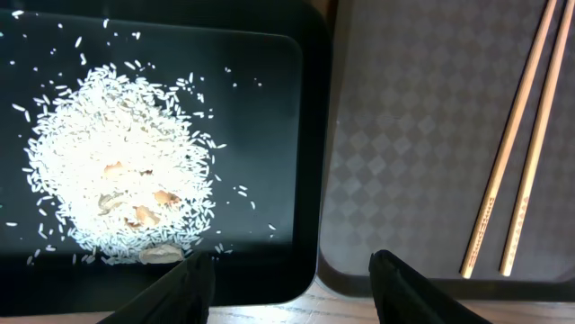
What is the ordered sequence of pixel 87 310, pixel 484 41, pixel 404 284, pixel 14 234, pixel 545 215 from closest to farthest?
pixel 404 284
pixel 87 310
pixel 14 234
pixel 484 41
pixel 545 215

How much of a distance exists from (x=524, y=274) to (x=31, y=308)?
38.0cm

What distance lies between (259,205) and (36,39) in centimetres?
17.6

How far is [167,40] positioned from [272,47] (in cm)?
6.8

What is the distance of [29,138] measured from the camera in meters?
0.186

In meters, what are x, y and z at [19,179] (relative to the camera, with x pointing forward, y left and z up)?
(0.189, 0.177, -0.011)

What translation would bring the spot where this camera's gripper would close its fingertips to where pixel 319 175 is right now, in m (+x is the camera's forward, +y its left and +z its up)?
(0.095, -0.020, 0.025)

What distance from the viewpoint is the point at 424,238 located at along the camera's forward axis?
0.243 metres

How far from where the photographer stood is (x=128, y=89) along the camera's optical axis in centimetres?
18.9

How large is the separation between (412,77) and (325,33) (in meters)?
0.087

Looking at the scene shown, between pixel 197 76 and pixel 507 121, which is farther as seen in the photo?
pixel 507 121

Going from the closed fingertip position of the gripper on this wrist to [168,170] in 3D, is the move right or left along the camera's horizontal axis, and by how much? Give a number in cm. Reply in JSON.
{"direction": "left", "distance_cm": 8.2}

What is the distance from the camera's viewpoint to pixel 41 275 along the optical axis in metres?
0.199

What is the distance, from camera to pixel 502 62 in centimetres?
22.7

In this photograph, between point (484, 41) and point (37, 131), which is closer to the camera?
point (37, 131)

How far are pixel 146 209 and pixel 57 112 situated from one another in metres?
0.083

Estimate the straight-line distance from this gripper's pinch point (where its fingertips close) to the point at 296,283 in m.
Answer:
0.115

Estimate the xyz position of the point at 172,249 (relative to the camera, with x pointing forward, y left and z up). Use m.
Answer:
(0.210, 0.085, -0.063)

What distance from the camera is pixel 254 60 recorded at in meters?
0.199

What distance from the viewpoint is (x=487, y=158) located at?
0.239 metres

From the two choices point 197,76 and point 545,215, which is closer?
point 197,76

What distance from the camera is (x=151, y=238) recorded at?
206 mm

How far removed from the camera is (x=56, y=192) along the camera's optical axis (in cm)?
19.3

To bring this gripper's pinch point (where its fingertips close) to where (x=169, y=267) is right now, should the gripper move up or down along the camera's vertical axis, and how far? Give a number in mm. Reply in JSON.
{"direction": "down", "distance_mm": 42}

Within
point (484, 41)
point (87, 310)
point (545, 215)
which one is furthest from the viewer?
point (545, 215)

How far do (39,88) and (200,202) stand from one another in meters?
0.124

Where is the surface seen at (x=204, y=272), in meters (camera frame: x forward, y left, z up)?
(0.086, 0.025, -0.032)
